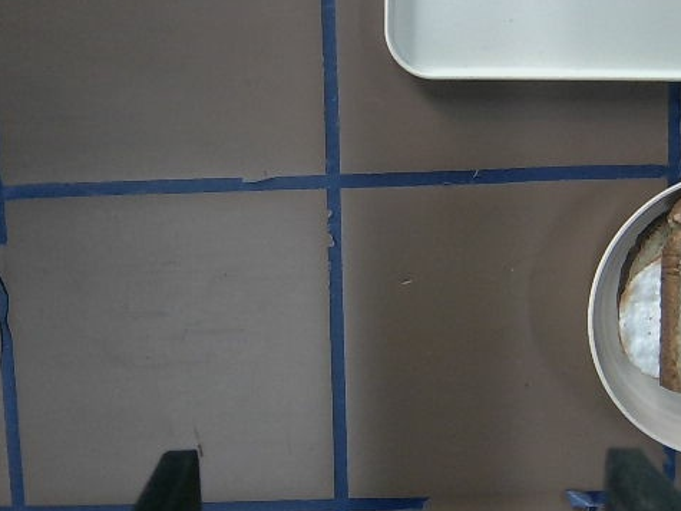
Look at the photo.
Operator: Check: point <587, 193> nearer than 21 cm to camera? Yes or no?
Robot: No
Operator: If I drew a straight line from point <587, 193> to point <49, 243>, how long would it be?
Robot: A string stretched from point <587, 193> to point <49, 243> would measure 38.9 cm.
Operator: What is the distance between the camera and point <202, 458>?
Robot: From where the picture was taken, point <202, 458> is about 50.3 cm away.
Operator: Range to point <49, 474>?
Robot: Relative to the camera, point <49, 474> sits at a depth of 50.7 cm.
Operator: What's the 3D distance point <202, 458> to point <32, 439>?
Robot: The estimated distance from point <32, 439> to point <202, 458> is 12.8 cm.
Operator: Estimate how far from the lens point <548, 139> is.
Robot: Measured from the camera, point <548, 139> is 46.8 cm away.
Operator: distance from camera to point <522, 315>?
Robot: Looking through the camera, point <522, 315> is about 48.6 cm away.
